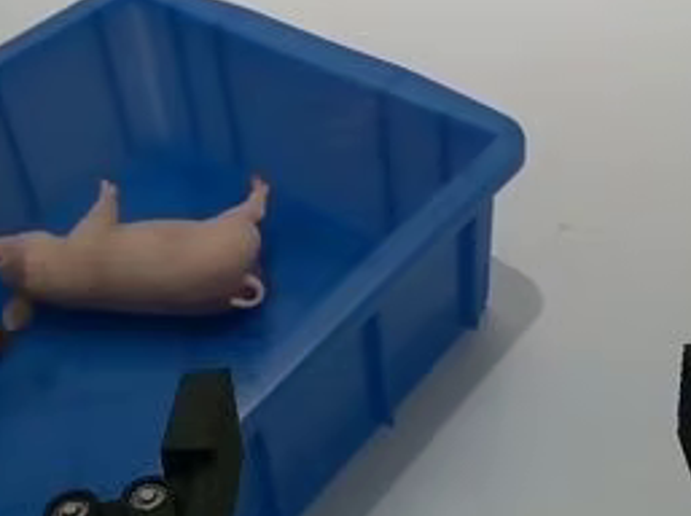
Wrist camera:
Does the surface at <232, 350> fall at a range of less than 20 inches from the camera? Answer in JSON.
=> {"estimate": true}
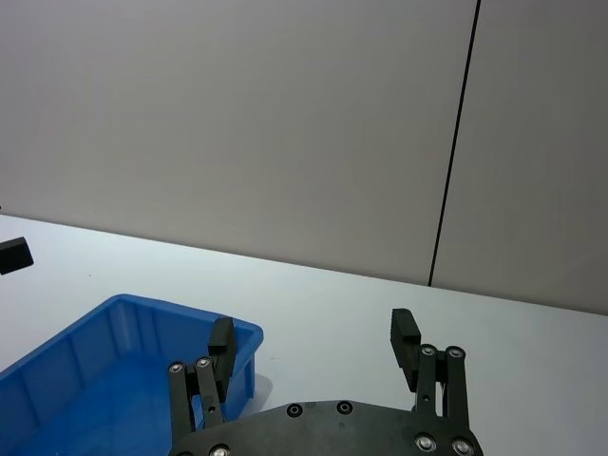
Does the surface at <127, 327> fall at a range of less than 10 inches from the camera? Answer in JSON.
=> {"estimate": false}
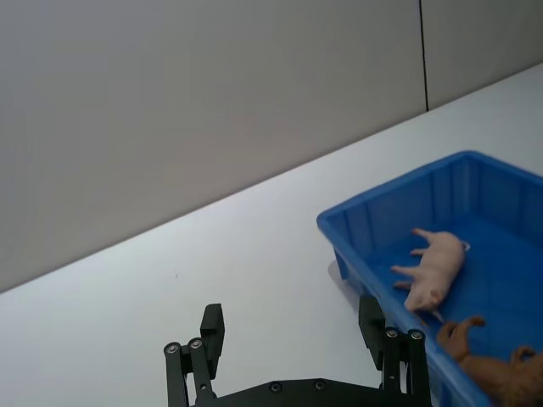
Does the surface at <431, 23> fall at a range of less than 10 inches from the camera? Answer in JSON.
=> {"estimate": false}
